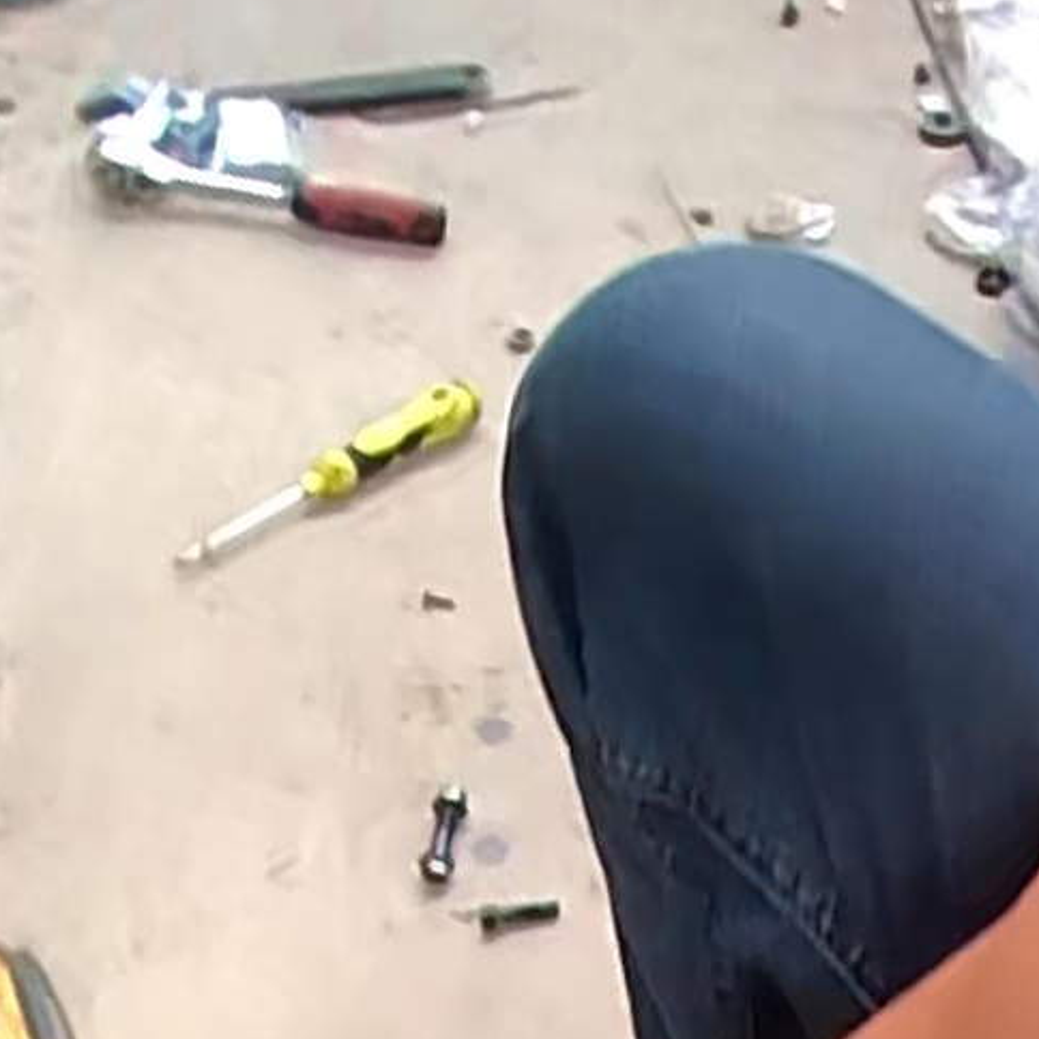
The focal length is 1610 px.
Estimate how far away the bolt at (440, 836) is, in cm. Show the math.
Edges: (456, 786), (431, 887)
Real size parallel to the image plane ≈ 5.1 cm
Size in the image = √((456 - 431)² + (887 - 786)²) = 104 px
Distance from the camera = focal length × real size / size in the image = 1610 × 5.1 / 104 = 79.0 cm
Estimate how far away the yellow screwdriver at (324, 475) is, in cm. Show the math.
Edges: (175, 557), (480, 397)
Real size parallel to the image plane ≈ 20.3 cm
Size in the image = √((480 - 175)² + (557 - 397)²) = 344 px
Distance from the camera = focal length × real size / size in the image = 1610 × 20.3 / 344 = 95.0 cm
